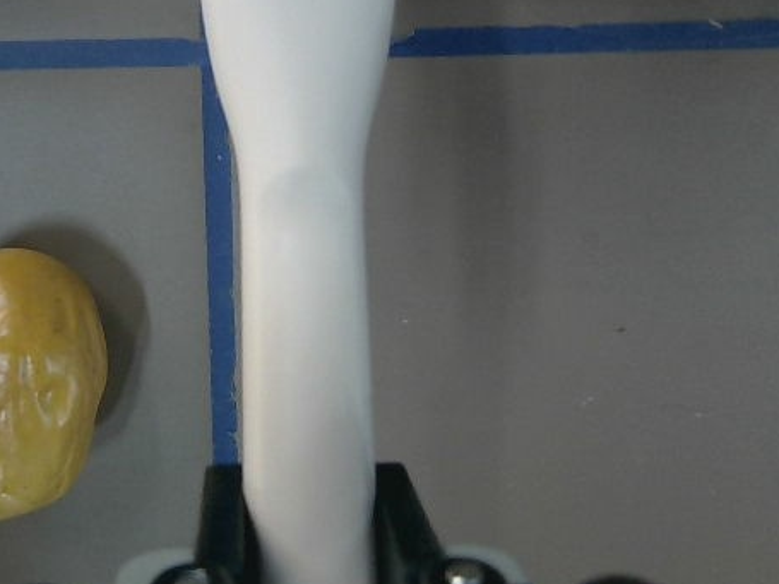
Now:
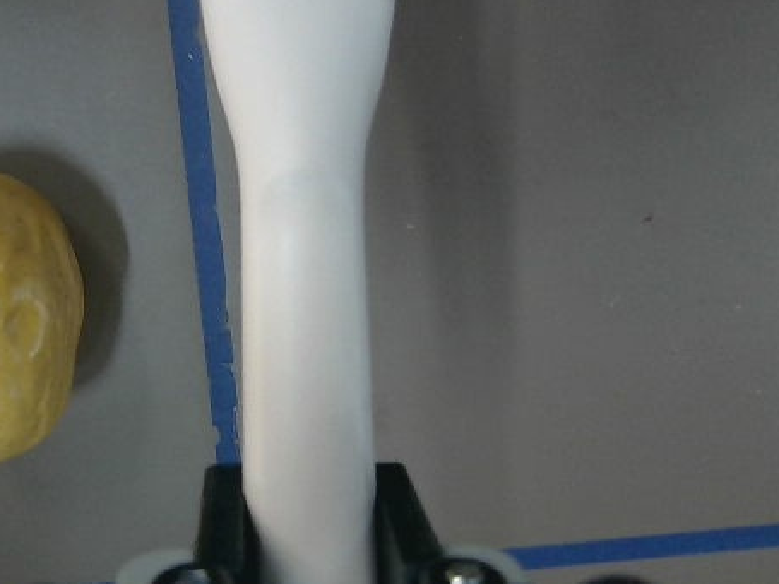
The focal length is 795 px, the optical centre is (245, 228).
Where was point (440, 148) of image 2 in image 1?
[438, 254]
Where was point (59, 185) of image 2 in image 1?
[91, 263]
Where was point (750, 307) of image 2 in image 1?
[709, 414]
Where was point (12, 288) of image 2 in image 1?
[49, 365]
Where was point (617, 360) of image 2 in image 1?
[585, 453]
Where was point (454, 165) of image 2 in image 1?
[450, 270]
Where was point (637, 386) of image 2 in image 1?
[603, 477]
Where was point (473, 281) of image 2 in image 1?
[460, 374]
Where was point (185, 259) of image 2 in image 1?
[201, 336]
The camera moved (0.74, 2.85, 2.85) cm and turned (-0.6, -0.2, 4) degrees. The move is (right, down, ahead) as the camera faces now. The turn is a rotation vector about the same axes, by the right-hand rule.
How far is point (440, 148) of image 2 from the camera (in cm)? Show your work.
Same point in image 1: (438, 254)
Lens distortion: small
Without the rotation = (438, 254) rotated by (0.6, 0.2, -4) degrees = (442, 232)
Parallax in y = 232 - 148 = 84 px
Pixels from centre = 232 - 228 = 4 px
Depth = (focal length × move down - pixels from centre × move ahead) / parallax = (795 × 2.85 - 4 × 2.85) / 84 = (2265.75 - 11.4) / 84 = 2254.35 / 84 = 26.8 cm
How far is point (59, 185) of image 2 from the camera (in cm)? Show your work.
Same point in image 1: (91, 263)
Lens distortion: small
Without the rotation = (91, 263) rotated by (0.6, 0.2, -4) degrees = (96, 265)
Parallax in y = 265 - 185 = 80 px
Pixels from centre = 265 - 228 = 37 px
Depth = (focal length × move down - pixels from centre × move ahead) / parallax = (795 × 2.85 - 37 × 2.85) / 80 = (2265.75 - 105.45) / 80 = 2160.3 / 80 = 27.0 cm
